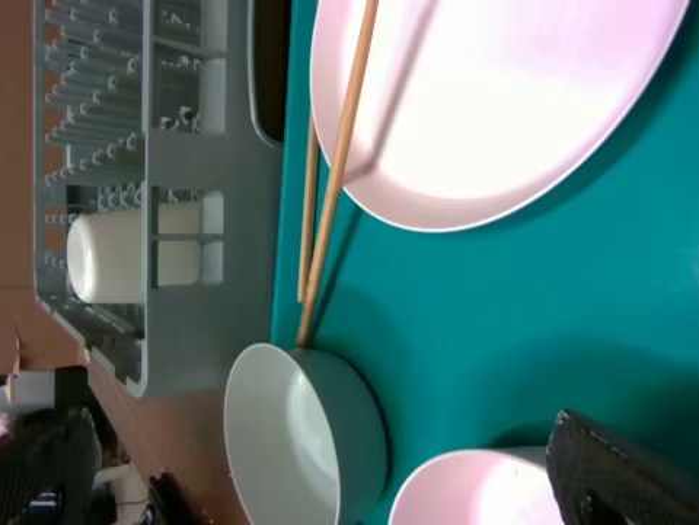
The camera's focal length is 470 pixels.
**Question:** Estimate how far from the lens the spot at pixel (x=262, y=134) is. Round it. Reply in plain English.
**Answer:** Along the camera's viewing axis, the spot at pixel (x=262, y=134) is 32 centimetres out.

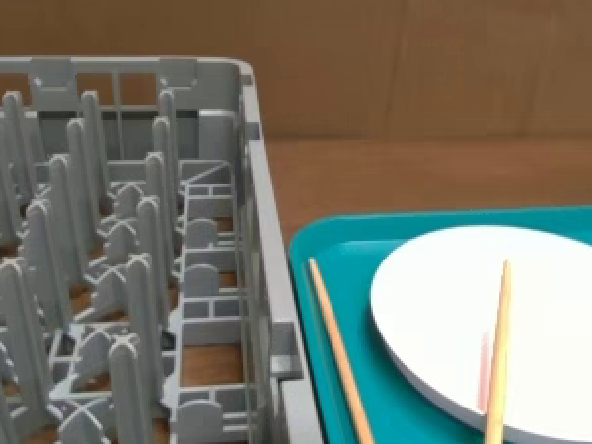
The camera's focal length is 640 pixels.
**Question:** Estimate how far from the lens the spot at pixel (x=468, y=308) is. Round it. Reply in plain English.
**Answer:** Along the camera's viewing axis, the spot at pixel (x=468, y=308) is 38 centimetres out.

